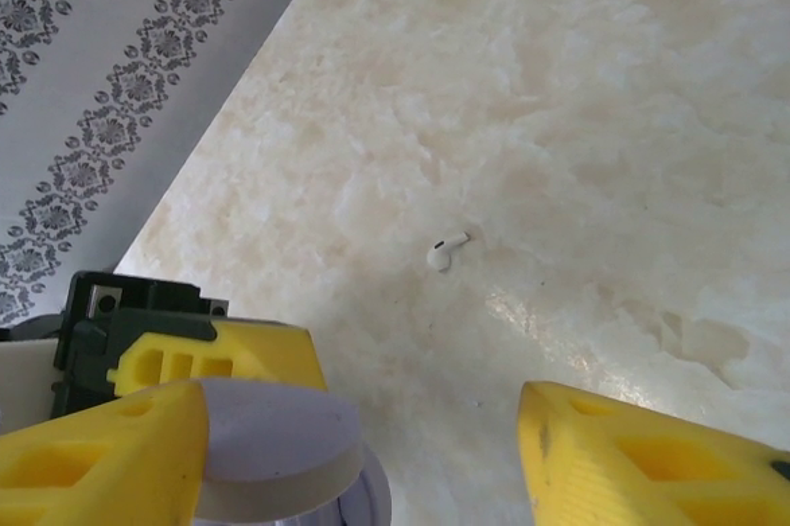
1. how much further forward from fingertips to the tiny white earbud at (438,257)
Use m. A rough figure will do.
About 0.25m along the axis.
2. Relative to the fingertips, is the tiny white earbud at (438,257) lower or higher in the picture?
The tiny white earbud at (438,257) is higher in the picture.
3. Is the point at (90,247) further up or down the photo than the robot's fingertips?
The point at (90,247) is further up in the photo.
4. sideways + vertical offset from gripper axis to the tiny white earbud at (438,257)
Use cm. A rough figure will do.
It's 5cm right and 12cm down in the gripper's frame.
